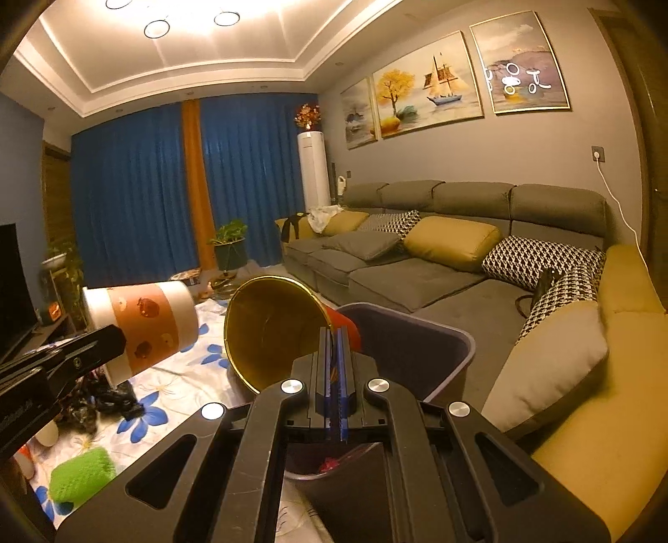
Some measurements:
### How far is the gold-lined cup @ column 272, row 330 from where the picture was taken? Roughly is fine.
Around 16cm.

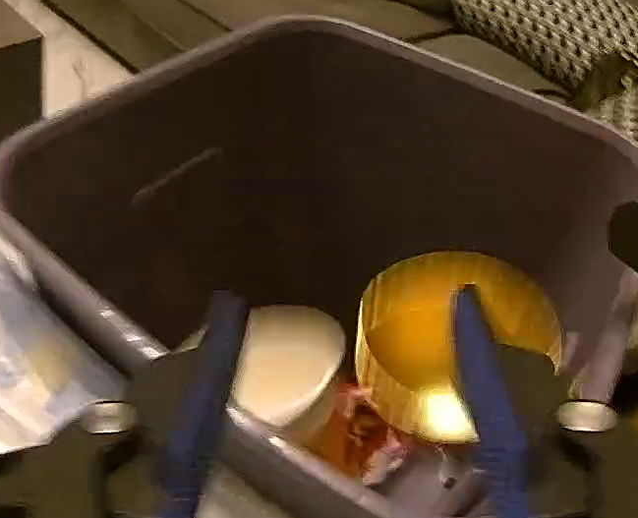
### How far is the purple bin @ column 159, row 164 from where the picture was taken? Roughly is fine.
Around 29cm.

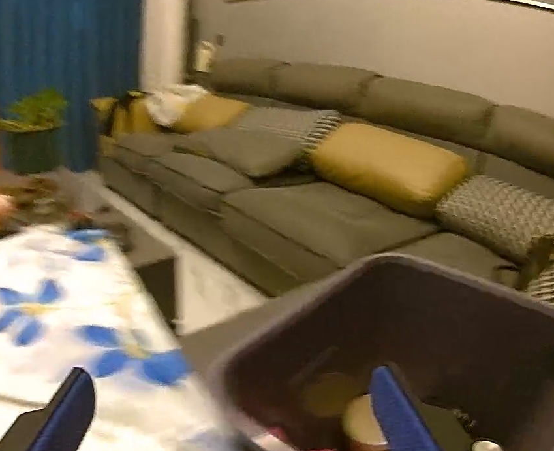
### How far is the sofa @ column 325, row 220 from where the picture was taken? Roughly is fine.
Around 131cm.

